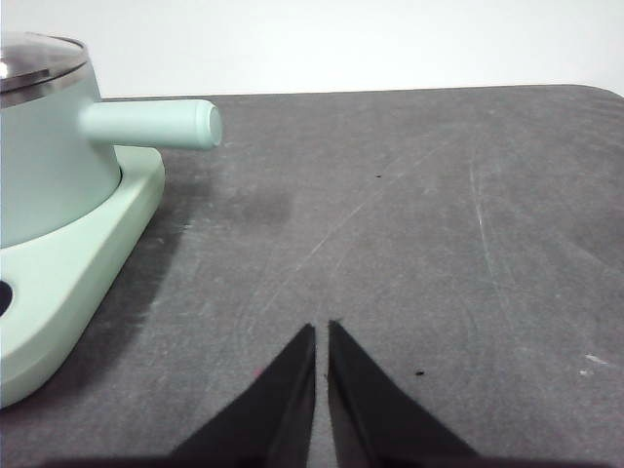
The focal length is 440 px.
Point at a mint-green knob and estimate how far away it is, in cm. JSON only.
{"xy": [187, 124], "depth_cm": 26.2}
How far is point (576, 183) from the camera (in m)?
0.429
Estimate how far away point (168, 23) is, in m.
0.638
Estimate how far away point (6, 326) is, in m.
0.210
